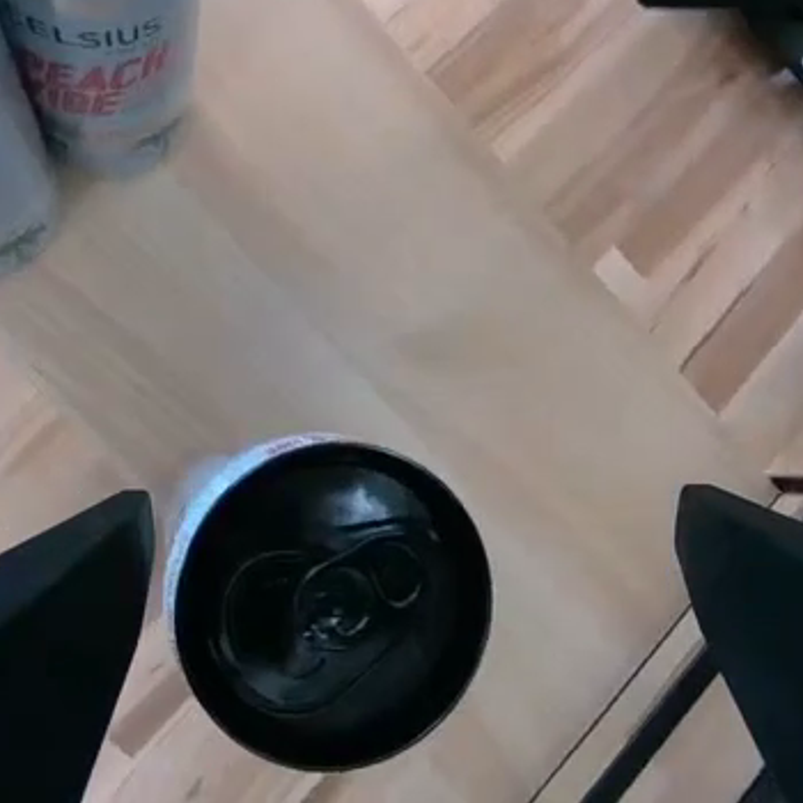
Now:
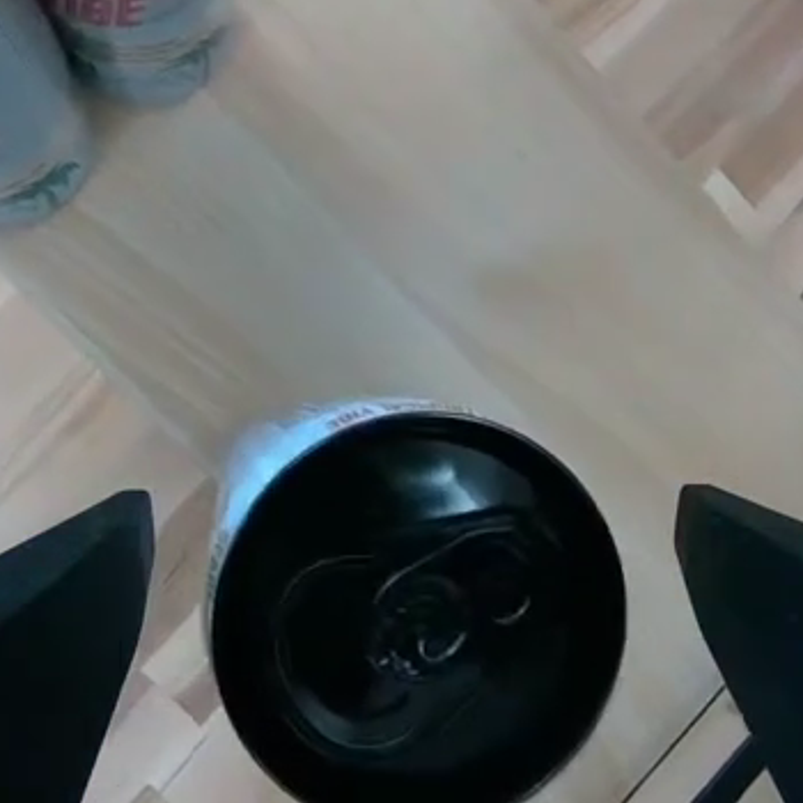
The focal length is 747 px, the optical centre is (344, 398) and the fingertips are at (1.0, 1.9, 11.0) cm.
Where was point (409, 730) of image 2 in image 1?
[326, 690]
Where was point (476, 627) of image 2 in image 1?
[378, 609]
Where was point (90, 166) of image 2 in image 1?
[57, 228]
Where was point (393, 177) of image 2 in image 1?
[327, 248]
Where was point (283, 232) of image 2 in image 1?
[229, 293]
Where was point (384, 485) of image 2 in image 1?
[308, 498]
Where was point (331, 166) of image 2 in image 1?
[273, 237]
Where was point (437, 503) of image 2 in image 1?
[349, 513]
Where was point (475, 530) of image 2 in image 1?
[378, 534]
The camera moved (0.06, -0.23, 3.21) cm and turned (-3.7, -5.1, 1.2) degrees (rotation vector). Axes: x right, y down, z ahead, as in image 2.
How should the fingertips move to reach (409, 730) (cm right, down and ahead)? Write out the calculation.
In image 1: (326, 690)
Lens distortion: small
Without the rotation = (326, 690) rotated by (3.7, 5.1, -1.2) degrees = (398, 636)
Parallax in y = 636 - 730 = -94 px
Pixels from centre = 636 - 398 = 238 px
Depth = (focal length * move down - pixels from centre * move ahead) / parallax = (747 * (-0.23) - 238 * 3.21) / (-94) = (-171.81 - 763.98) / (-94) = -935.79 / (-94) = 10.0 cm
Right of the camera = (x - centre x) * depth / focal length = (409 - 344) * 10.0 / 747 = 0.9 cm
Down from the camera = (y - centre y) * depth / focal length = (730 - 398) * 10.0 / 747 = 4.4 cm
Offset = (right, down, depth) - fingertips = (0.9, 4.4, 10.0) - (1.0, 1.9, 11.0) = (-0.1, 2.5, -1.0) cm
If I closed now, would that point be between the fingertips? no
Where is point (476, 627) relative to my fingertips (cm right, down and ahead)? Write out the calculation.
In image 1: (378, 609)
Lens distortion: small
Without the rotation = (378, 609) rotated by (3.7, 5.1, -1.2) degrees = (448, 558)
Parallax in y = 558 - 627 = -69 px
Pixels from centre = 558 - 398 = 160 px
Depth = (focal length * move down - pixels from centre * move ahead) / parallax = (747 * (-0.23) - 160 * 3.21) / (-69) = (-171.81 - 513.6) / (-69) = -685.41 / (-69) = 9.9 cm
Right of the camera = (x - centre x) * depth / focal length = (476 - 344) * 9.9 / 747 = 1.7 cm
Down from the camera = (y - centre y) * depth / focal length = (627 - 398) * 9.9 / 747 = 3.0 cm
Offset = (right, down, depth) - fingertips = (1.7, 3.0, 9.9) - (1.0, 1.9, 11.0) = (0.7, 1.1, -1.1) cm
If I closed now, would that point be between the fingertips? yes
